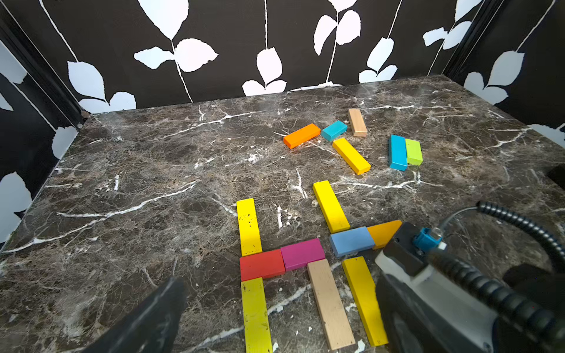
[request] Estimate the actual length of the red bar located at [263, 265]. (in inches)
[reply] 2.3 in.
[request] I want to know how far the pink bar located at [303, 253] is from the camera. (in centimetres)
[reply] Its depth is about 28.4 cm.
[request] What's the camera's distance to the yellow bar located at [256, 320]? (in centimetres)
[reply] 23.3 cm.
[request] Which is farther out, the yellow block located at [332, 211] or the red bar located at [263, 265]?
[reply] The yellow block, it's more distant.
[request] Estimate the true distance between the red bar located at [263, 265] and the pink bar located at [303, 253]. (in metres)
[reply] I get 0.058 m.
